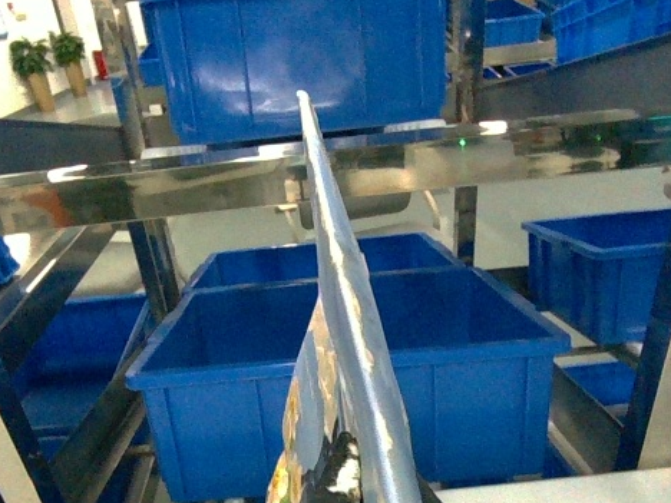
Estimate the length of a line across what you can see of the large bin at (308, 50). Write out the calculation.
Real span ≈ 32.8 cm
Edges: (163, 67), (444, 35)
Span in the image = √((444 − 163)² + (67 − 35)²) = 283 px
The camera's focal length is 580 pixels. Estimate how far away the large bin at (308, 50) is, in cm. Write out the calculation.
Depth = focal length × real span ÷ span in the image = 580 × 32.8 ÷ 283 = 67.2 cm
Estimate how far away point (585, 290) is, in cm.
99.8
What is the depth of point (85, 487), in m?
0.761
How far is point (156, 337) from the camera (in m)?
0.745
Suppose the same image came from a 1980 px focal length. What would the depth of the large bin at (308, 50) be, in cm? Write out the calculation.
Depth = focal length × real span ÷ span in the image = 1980 × 32.8 ÷ 283 = 229.5 cm
